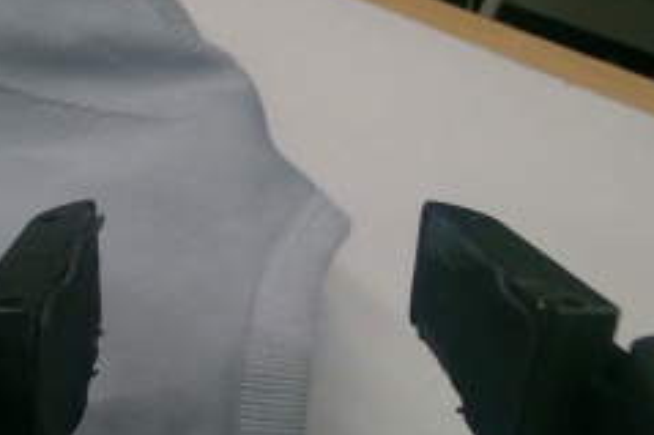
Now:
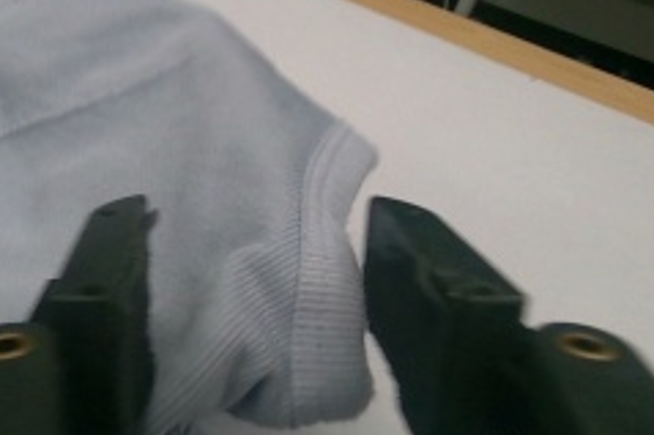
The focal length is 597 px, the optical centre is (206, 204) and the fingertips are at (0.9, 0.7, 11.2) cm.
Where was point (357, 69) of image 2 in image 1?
[380, 74]
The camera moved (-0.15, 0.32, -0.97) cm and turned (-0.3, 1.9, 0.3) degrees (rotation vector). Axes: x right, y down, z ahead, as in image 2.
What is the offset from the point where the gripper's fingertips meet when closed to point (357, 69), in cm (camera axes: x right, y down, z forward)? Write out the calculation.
Same point in image 1: (380, 74)
Lens distortion: small
Without the rotation = (380, 74) rotated by (0.3, -1.9, -0.3) degrees = (358, 71)
Disparity in y = 71 - 69 = 2 px, too small to triangulate
Estimated depth: about 32.8 cm
Right of the camera = (x - centre x) * depth / focal length = (357 - 206) * 32.8 / 597 = 8.3 cm
Down from the camera = (y - centre y) * depth / focal length = (69 - 204) * 32.8 / 597 = -7.4 cm
Offset = (right, down, depth) - fingertips = (8.3, -7.4, 32.8) - (0.9, 0.7, 11.2) = (7.4, -8.1, 21.6) cm
Between the fingers? no
